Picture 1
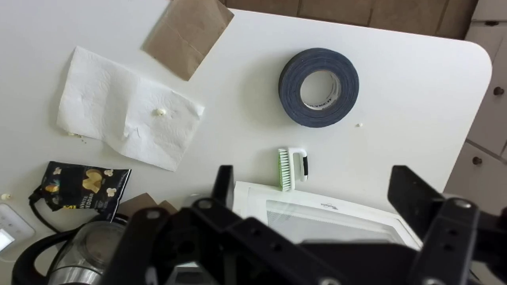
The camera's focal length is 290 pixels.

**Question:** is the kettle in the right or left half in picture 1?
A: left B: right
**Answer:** A

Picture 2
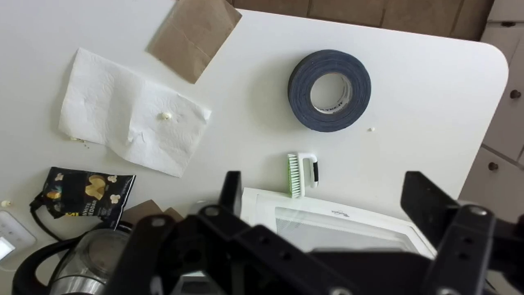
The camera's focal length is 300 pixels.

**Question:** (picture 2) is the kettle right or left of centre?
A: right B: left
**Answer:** B

